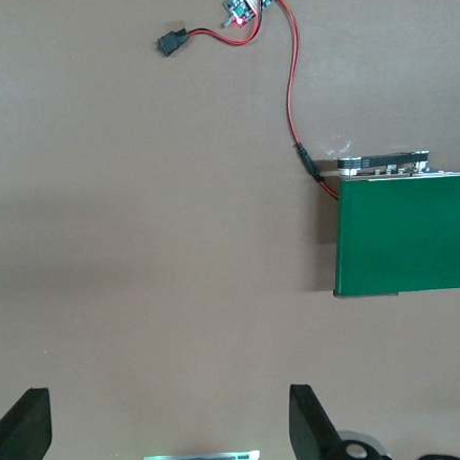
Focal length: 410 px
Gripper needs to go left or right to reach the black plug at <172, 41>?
left

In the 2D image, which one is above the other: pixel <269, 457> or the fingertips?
the fingertips

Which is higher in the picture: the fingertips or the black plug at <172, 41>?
the black plug at <172, 41>

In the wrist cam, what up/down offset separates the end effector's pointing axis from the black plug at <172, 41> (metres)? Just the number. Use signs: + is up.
0.274

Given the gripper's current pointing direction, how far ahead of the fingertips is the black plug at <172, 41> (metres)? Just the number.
0.345

